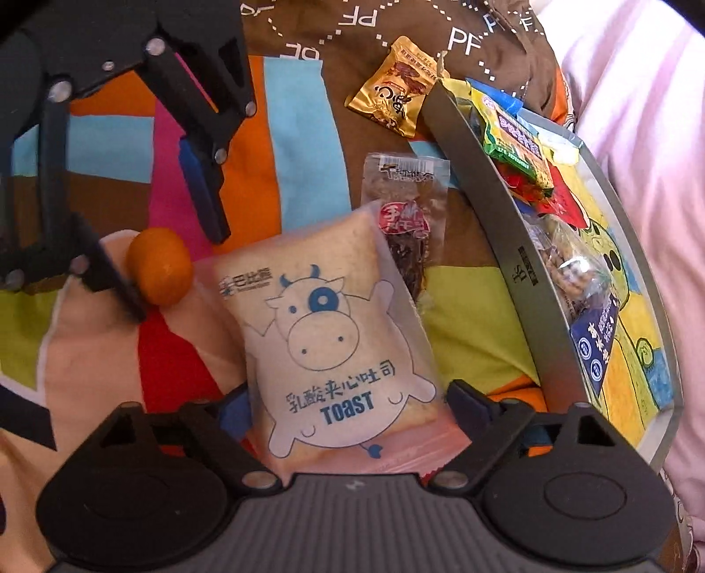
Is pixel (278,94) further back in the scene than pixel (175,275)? yes
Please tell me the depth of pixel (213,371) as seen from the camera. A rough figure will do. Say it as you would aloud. fourteen centimetres
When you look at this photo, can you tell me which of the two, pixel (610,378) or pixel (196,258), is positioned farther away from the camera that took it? pixel (610,378)
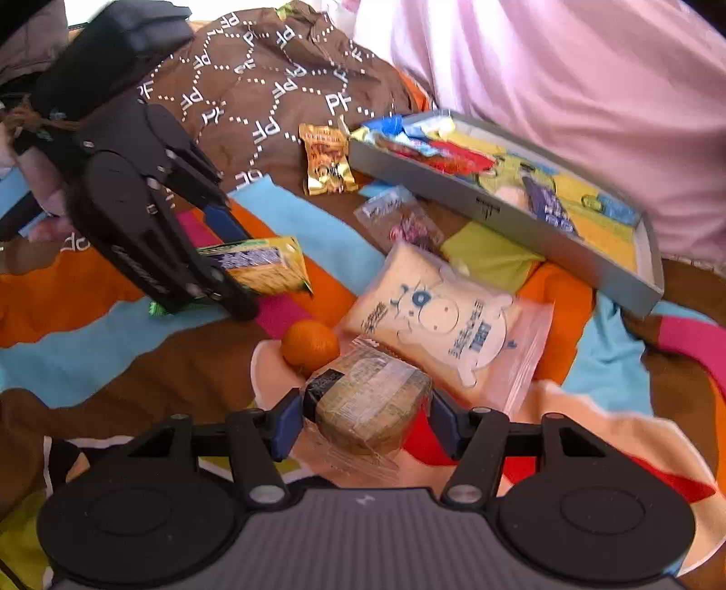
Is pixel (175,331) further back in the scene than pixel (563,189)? no
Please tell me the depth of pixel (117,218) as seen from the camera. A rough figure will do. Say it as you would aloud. eleven centimetres
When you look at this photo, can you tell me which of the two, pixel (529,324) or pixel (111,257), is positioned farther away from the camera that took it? pixel (529,324)
